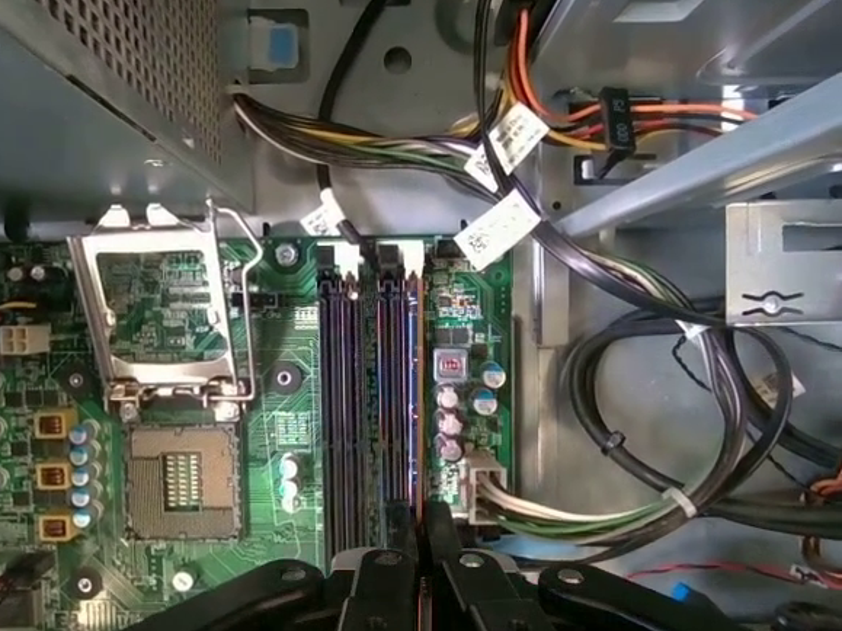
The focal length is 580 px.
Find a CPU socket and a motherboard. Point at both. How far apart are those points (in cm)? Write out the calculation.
CPU socket: pixel (182, 480), depth ≈ 20.5 cm
Motherboard: pixel (274, 420), depth ≈ 20.4 cm
Offset in the image plane ≈ 3.9 cm
Depth offset = 20.5 − 20.4 = 0.1 cm
Straight-line distance = √(offset in the image plane² + depth offset²) = √(3.9² + 0.1²) = 3.9 cm
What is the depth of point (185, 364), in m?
0.199
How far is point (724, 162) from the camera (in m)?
0.097
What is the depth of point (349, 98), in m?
0.208
